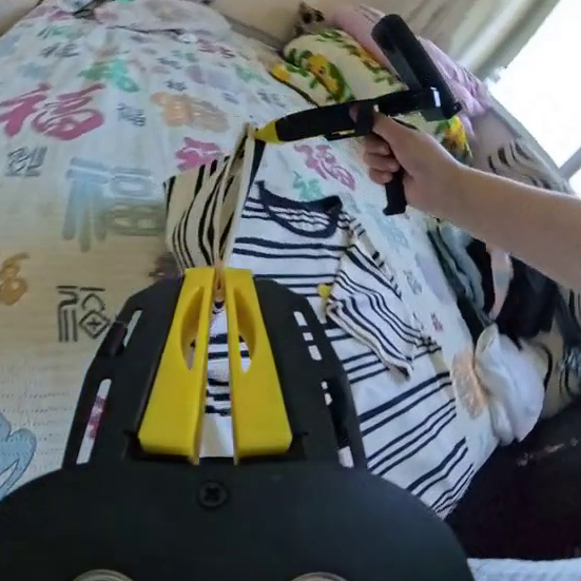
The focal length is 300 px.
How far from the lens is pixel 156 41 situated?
2.199 ft

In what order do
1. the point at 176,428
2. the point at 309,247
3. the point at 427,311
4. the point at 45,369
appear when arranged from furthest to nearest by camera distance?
the point at 427,311
the point at 309,247
the point at 45,369
the point at 176,428

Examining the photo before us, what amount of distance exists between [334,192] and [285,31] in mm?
1407

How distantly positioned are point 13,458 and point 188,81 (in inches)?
32.59

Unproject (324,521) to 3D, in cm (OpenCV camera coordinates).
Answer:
(0.9, 4.3, 4.7)

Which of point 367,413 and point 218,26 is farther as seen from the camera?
point 218,26

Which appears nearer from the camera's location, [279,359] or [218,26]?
[279,359]

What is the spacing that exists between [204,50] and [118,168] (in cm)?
81.9

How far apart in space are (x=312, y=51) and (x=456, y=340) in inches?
47.42

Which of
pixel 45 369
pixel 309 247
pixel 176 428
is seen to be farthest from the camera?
pixel 309 247

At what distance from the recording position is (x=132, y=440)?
0.059 metres

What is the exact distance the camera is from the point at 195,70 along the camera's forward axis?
0.671m

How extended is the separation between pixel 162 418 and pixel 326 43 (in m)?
1.484

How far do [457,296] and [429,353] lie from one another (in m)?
0.361

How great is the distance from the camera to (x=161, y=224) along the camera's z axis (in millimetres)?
349

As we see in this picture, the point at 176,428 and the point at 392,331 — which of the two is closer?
the point at 176,428

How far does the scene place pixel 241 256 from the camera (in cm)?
39.9

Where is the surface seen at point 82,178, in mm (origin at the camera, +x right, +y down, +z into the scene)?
(-267, -146, 303)

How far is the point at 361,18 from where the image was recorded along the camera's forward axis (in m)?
1.063

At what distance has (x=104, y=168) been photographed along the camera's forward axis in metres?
0.334

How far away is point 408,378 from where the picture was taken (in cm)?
47.3

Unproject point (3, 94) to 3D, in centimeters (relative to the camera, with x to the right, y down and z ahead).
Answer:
(-47.8, -34.2, 26.9)

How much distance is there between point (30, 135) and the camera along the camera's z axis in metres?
0.275
